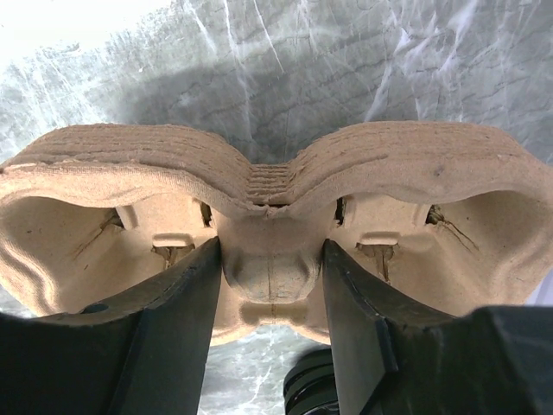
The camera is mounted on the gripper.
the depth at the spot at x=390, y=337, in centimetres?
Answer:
5.0 centimetres.
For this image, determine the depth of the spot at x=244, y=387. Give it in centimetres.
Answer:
35.4 centimetres.
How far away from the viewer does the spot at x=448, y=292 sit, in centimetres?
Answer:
14.7 centimetres.
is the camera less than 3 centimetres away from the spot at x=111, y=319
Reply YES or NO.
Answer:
NO.
